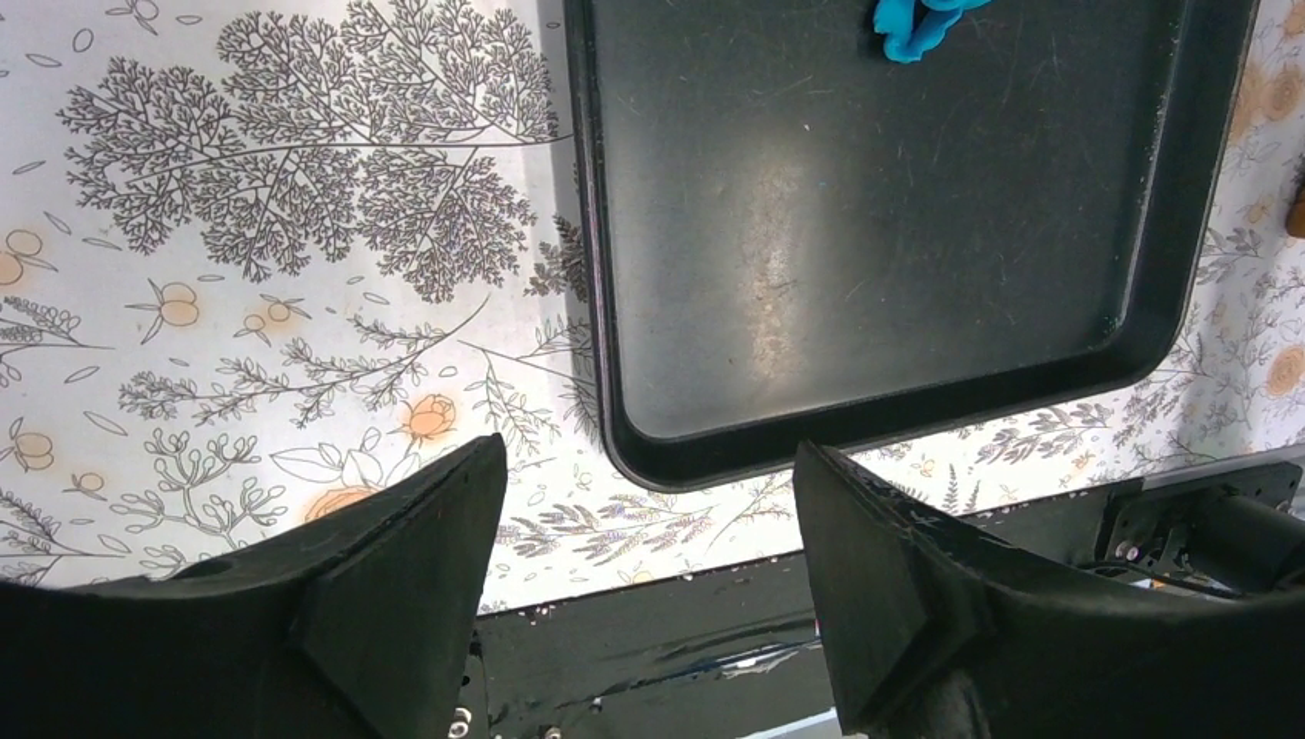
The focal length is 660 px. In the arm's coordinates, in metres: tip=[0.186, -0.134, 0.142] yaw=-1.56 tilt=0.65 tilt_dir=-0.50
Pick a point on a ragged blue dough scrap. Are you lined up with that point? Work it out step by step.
Ragged blue dough scrap: pixel (908, 39)
Where the gripper would land if it went straight down: (533, 325)
Error right in the image: about 0.161 m
Error up in the image: about 0.113 m
Image right, in the arm's axes = (cos(yaw), sin(yaw)) = (cos(-1.56), sin(-1.56)) = (0.011, -1.000)
Image up, in the arm's axes = (-sin(yaw), cos(yaw)) = (1.000, 0.011)
Move = error right * image right + error up * image up = 0.161 * (0.011, -1.000) + 0.113 * (1.000, 0.011) = (0.115, -0.160) m
Goal = tip + move = (0.186, -0.134) + (0.115, -0.160) = (0.301, -0.294) m
Distance to move = sqrt(0.115^2 + (-0.160)^2) = 0.197 m
Lined up (within 0.02 m)? 0.197 >= 0.02, so no
